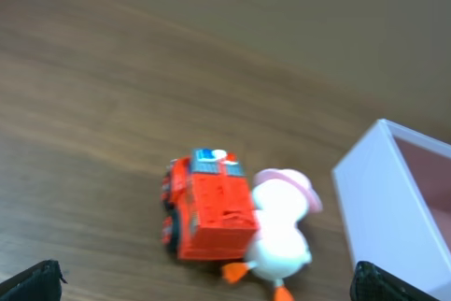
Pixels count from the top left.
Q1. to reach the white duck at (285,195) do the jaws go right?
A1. Yes

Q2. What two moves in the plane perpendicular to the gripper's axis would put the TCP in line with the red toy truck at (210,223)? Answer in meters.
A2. Go 0.002 meters right and 0.048 meters down.

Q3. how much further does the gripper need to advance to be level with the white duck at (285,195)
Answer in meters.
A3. 0.160 meters along the approach axis.

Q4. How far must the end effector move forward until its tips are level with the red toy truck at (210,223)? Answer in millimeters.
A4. 92 millimeters forward.

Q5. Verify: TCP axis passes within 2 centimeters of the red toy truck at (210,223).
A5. No

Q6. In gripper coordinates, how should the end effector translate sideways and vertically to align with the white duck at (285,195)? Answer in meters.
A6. Move the gripper 0.068 meters right and 0.067 meters down.

